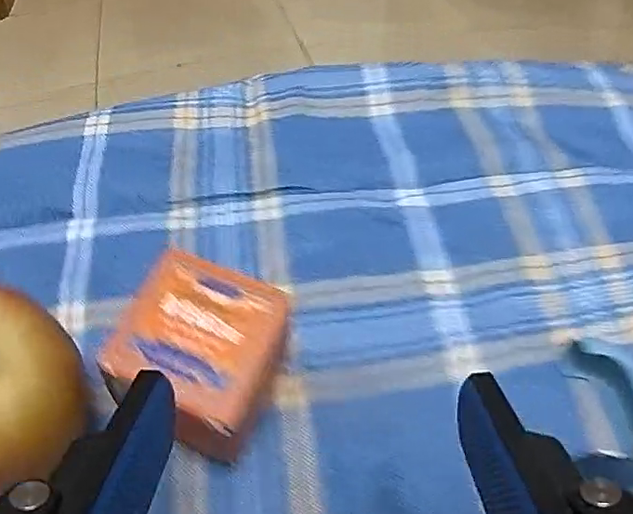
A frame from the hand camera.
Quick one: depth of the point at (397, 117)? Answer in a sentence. The z-distance from the camera to the point at (397, 117) is 11.4 inches.
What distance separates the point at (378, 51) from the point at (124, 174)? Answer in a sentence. The direct distance between the point at (378, 51) and the point at (124, 174) works out to 47.0 inches.
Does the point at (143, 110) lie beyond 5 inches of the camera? Yes.
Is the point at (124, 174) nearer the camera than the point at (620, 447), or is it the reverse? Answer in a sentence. Of the point at (124, 174) and the point at (620, 447), the camera is closer to the point at (620, 447).
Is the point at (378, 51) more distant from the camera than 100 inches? No.
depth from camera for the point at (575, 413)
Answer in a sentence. The distance from the camera to the point at (575, 413) is 7.7 inches.
